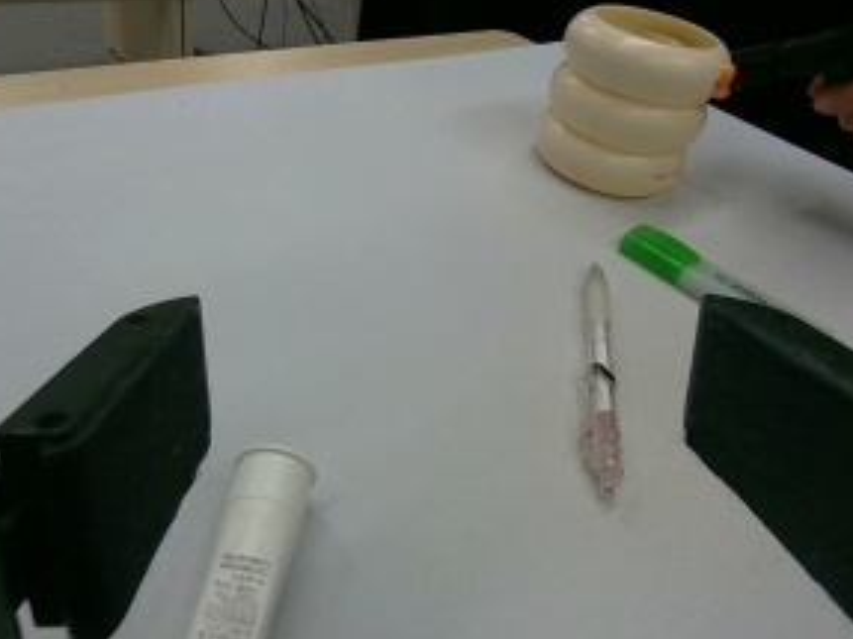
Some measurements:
[request] If the white tube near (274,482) swapped spots with whatever lies at the centre of the frame, would the centre item head right or left? Answer in JSON.
[reply] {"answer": "left"}
[request] Taking min over x of the image's centre point and the white tube, which would be picked, the object or the centre? Answer in JSON.
[reply] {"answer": "the object"}
